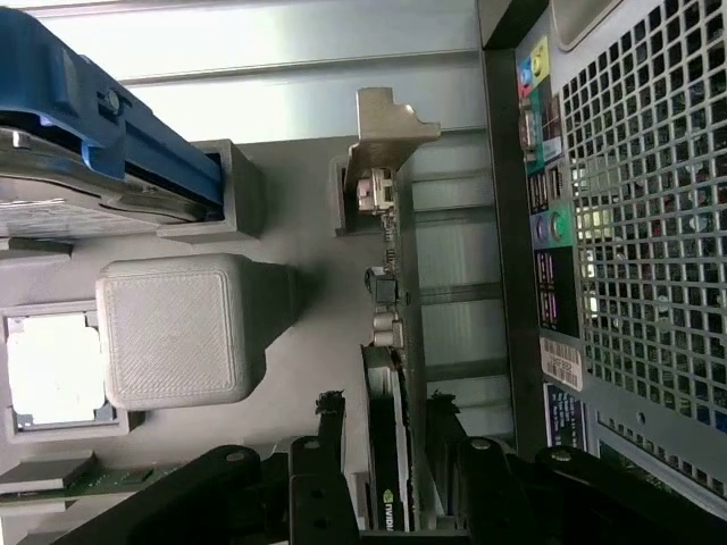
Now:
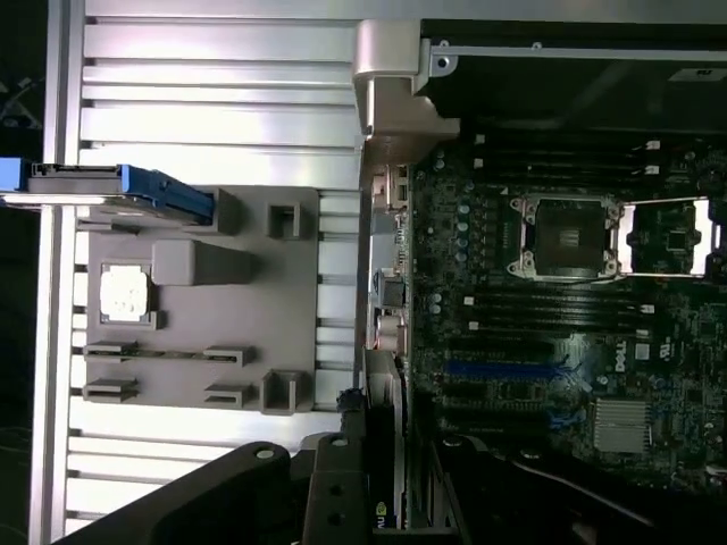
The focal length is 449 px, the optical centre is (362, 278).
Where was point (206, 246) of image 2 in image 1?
[254, 271]
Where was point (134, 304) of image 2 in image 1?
[81, 389]
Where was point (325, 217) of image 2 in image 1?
[419, 184]
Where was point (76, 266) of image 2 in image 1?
out of view
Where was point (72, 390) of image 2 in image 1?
out of view
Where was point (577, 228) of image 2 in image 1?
out of view
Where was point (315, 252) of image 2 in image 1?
[411, 252]
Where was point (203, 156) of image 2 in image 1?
[181, 96]
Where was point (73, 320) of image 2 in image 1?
out of view
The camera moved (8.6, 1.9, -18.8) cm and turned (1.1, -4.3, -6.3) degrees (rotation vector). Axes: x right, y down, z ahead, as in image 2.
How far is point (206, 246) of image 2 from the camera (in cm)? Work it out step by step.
Match in image 1: (254, 271)
Lens distortion: small
With the camera's turn undone = (254, 271) rotated by (-1.1, 4.3, 6.3) degrees = (290, 270)
Parallax in x = 290 - 206 = 84 px
Pixels from centre = 290 - 362 = -72 px
Depth = (focal length * move right - pixels from centre * move ahead) / parallax = (449 * 8.6 - (-72) * (-18.8)) / 84 = (3861.4 - 1353.6) / 84 = 2507.8 / 84 = 29.9 cm
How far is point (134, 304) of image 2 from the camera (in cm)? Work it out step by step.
Match in image 1: (81, 389)
Lens distortion: small
With the camera's turn undone = (81, 389) rotated by (-1.1, 4.3, 6.3) degrees = (114, 365)
Parallax in y = 365 - 304 = 61 px
Pixels from centre = 365 - 278 = 87 px
Depth = (focal length * move down - pixels from centre * move ahead) / parallax = (449 * 1.9 - 87 * (-18.8)) / 61 = (853.1 - (-1635.6)) / 61 = 2488.7 / 61 = 40.8 cm
